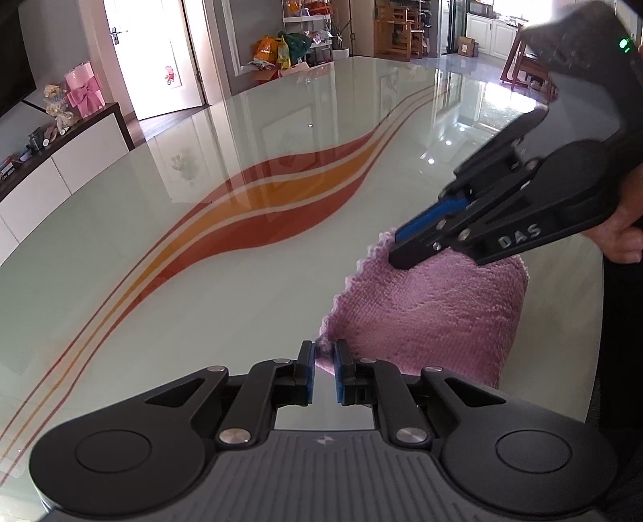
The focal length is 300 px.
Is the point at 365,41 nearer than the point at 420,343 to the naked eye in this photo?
No

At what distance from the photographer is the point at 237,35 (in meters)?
1.51

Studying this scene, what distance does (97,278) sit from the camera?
22.1cm

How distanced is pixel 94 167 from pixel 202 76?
3.808 ft

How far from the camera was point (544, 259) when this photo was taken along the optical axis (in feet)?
0.66

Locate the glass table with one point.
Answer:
(201,281)

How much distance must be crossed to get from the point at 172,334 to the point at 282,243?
0.347 feet

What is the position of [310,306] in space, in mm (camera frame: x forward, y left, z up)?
(188, 9, -17)

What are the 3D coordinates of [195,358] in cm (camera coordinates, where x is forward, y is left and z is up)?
(17.1, 8.1, -4.9)

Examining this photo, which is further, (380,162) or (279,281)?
(380,162)

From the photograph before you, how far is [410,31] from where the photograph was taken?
7.607ft

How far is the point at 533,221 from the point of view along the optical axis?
9.8 centimetres

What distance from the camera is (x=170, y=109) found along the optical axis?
1951 mm

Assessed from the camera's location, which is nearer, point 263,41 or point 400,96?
point 400,96

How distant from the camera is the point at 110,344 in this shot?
0.18m

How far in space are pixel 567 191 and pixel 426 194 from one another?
0.576 ft

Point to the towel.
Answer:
(426, 317)

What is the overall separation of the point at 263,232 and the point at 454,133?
289 mm

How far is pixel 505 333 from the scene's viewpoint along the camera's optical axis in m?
0.14
